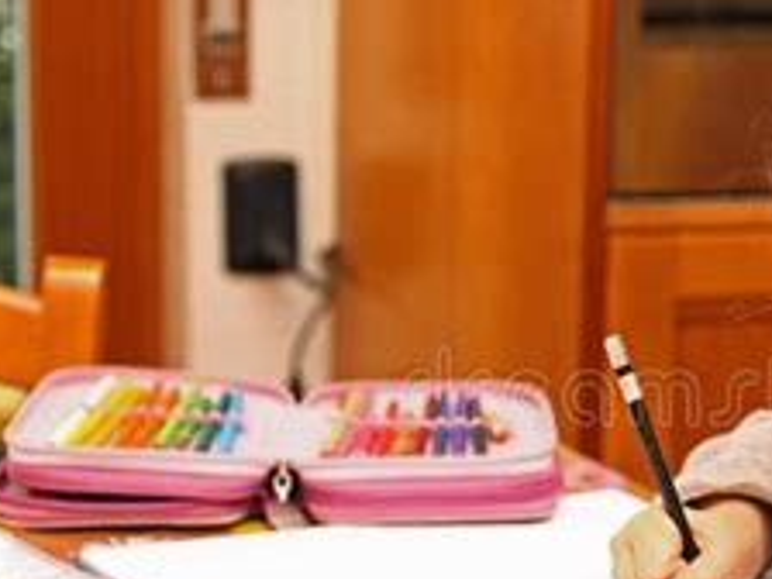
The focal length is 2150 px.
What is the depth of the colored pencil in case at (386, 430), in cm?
136.7
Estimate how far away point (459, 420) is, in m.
1.372
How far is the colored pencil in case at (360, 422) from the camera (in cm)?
135.9
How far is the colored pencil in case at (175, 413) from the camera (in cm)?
136.5
